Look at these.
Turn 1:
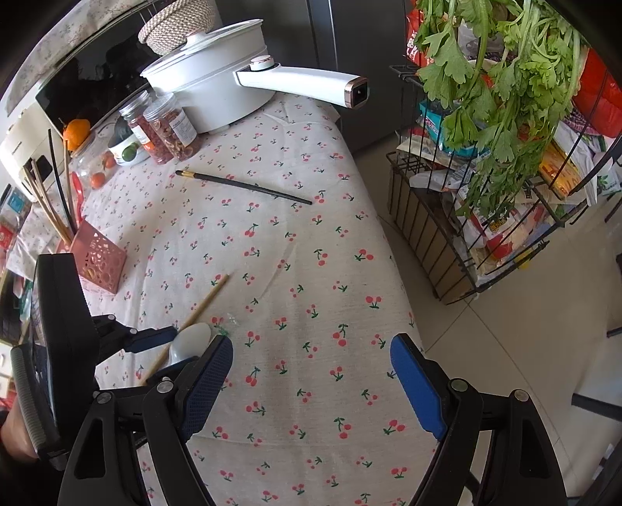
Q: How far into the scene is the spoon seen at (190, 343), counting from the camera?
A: 20.2 centimetres
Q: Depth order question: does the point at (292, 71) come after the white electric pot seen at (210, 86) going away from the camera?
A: no
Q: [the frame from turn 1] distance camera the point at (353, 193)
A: 25.4 centimetres
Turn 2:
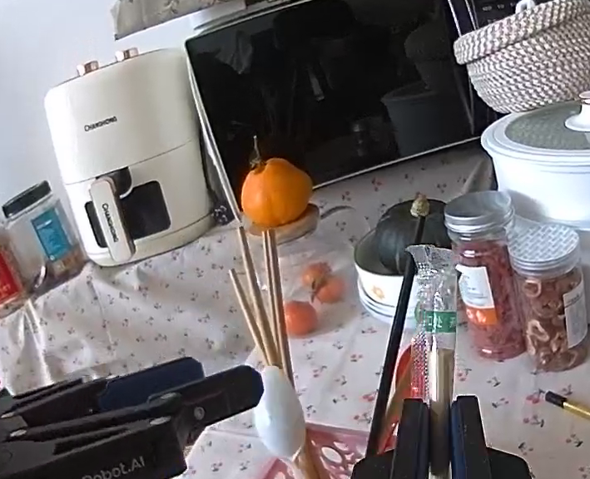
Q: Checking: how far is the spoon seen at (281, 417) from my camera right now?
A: 25.8 centimetres
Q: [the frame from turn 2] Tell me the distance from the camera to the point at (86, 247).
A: 78.4 centimetres
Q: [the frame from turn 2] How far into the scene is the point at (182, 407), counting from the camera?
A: 18.1 centimetres
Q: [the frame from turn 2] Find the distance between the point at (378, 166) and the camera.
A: 67.8 centimetres
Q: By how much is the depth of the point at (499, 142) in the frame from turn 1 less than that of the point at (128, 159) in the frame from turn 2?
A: 59.8 centimetres
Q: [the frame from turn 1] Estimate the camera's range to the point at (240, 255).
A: 24.7 centimetres
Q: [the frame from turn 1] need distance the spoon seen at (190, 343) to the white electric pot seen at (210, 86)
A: 36.3 centimetres
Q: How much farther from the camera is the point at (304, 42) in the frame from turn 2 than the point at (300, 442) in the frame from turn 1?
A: 45.4 centimetres
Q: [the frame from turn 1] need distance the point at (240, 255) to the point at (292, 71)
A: 24.5 centimetres
